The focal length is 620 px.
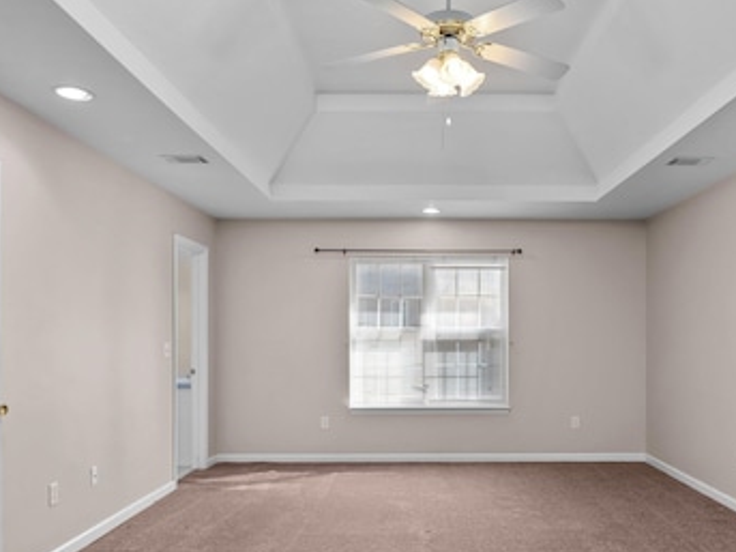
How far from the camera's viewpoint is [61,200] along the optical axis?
12.5ft

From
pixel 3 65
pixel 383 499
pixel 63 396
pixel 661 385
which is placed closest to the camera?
pixel 3 65

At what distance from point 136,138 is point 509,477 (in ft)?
13.1

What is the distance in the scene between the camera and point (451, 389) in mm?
6182

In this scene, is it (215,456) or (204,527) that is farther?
(215,456)

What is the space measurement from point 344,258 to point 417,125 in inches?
68.4

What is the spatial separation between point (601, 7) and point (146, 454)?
4325 mm

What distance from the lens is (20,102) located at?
3442 mm

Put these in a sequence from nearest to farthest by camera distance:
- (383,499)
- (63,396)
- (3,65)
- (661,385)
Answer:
(3,65)
(63,396)
(383,499)
(661,385)

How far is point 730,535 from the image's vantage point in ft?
12.0

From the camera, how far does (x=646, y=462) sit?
5871 millimetres

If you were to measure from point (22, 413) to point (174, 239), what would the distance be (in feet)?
7.48

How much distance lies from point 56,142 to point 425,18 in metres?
2.28

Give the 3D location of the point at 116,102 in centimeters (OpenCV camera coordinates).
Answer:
(-125, -86, 338)

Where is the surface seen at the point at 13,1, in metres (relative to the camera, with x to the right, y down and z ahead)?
(-1.25, -0.97, 2.45)

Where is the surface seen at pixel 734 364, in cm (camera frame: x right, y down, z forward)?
(274, 66, 436)

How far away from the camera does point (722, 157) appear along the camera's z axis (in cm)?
403

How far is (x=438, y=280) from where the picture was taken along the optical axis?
6.28 meters

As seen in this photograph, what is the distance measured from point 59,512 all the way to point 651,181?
4.58 metres

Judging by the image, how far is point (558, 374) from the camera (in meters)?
6.09

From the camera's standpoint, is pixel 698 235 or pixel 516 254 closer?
pixel 698 235

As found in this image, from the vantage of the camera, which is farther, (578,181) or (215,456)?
(215,456)

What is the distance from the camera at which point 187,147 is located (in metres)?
4.12
